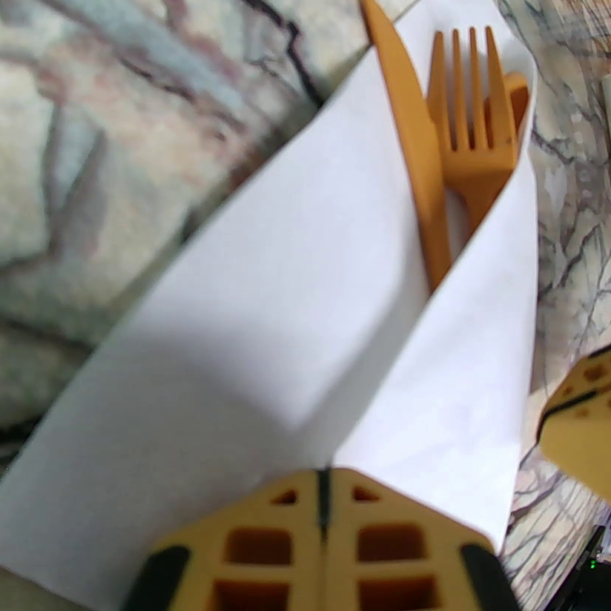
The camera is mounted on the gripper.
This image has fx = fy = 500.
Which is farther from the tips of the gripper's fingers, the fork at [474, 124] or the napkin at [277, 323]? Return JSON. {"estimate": "fork"}
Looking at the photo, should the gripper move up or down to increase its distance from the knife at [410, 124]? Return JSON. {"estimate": "down"}
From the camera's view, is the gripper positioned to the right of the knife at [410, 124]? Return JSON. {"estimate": false}
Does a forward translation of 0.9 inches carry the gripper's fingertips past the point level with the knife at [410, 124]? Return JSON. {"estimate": false}
